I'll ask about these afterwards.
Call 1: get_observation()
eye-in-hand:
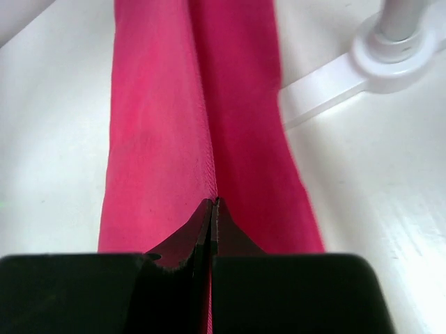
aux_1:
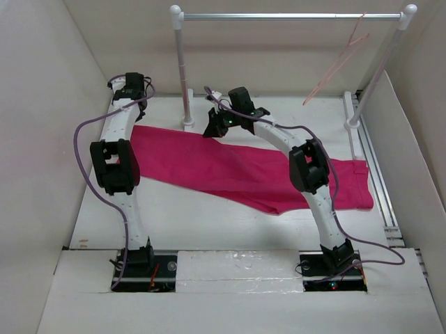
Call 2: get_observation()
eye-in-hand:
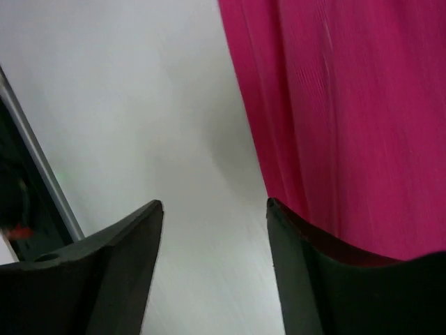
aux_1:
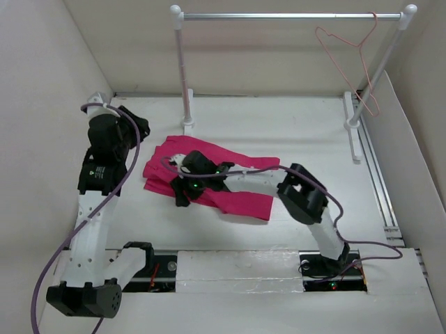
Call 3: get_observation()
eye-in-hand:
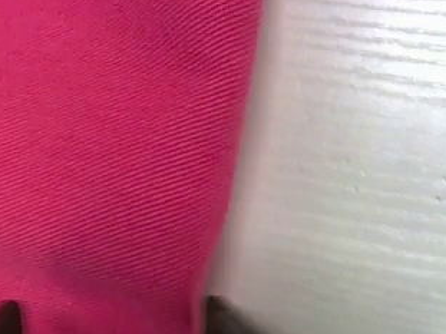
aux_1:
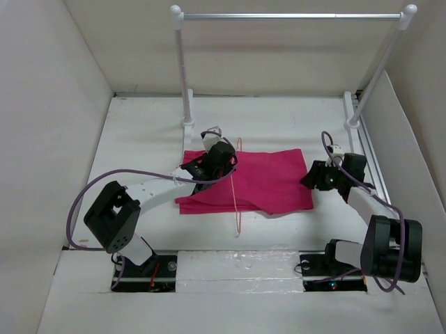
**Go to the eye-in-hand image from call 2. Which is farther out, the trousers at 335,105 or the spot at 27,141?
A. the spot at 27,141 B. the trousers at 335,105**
A

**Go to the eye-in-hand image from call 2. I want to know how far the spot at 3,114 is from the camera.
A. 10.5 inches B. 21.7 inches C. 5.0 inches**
A

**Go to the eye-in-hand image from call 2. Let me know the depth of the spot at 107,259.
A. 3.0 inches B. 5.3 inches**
A

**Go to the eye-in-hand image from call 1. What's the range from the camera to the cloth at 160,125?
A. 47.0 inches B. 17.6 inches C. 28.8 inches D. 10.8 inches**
D

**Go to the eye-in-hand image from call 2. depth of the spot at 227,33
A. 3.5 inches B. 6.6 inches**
B

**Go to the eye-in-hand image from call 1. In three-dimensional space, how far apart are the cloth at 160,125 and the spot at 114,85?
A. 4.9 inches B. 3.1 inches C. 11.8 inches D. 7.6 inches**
A

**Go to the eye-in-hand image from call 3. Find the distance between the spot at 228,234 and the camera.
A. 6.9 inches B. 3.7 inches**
A

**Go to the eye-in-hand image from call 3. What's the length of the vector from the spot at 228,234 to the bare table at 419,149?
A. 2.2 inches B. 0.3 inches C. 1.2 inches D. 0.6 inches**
A

